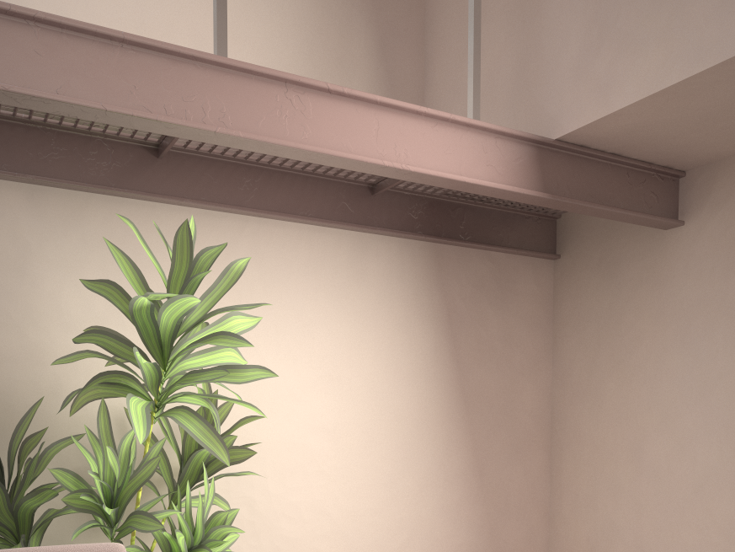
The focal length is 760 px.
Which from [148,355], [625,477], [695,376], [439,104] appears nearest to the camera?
[148,355]

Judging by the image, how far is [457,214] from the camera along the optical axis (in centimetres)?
352

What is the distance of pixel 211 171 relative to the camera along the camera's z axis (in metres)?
2.99

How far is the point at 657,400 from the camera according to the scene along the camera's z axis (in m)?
3.11

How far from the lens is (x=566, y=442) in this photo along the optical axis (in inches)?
139

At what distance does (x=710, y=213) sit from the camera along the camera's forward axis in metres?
3.05

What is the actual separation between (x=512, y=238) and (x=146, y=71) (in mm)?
1941

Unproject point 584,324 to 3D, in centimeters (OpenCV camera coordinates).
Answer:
(99, 22, 354)

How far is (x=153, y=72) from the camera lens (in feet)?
7.26

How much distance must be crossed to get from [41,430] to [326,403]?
1125 mm

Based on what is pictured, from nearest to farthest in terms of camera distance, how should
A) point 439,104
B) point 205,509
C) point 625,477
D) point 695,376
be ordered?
point 205,509, point 695,376, point 625,477, point 439,104

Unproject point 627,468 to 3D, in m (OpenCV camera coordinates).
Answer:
(1.12, 0.81, 3.18)

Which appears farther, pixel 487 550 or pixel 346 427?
pixel 487 550

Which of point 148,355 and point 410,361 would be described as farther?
point 410,361

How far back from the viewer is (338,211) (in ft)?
10.6

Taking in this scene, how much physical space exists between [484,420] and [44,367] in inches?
73.5

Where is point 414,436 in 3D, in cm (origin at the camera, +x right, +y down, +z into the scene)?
(20, 68, 324)

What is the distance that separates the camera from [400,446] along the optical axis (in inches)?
126

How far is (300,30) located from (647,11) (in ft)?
4.60

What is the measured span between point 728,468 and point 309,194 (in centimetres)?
192

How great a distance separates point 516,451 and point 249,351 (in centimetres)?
138

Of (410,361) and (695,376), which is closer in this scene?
(695,376)

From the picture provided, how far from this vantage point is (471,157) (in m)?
2.70
